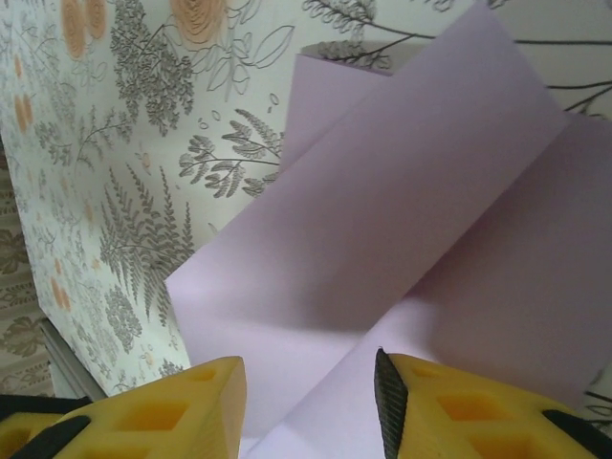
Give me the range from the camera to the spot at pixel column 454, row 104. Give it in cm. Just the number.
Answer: 7.9
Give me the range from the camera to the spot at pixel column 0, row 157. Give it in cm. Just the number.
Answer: 51.5
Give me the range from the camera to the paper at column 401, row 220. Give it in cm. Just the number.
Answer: 8.8
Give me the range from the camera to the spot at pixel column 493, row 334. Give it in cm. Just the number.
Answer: 8.7
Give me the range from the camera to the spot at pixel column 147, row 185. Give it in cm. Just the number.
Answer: 20.3
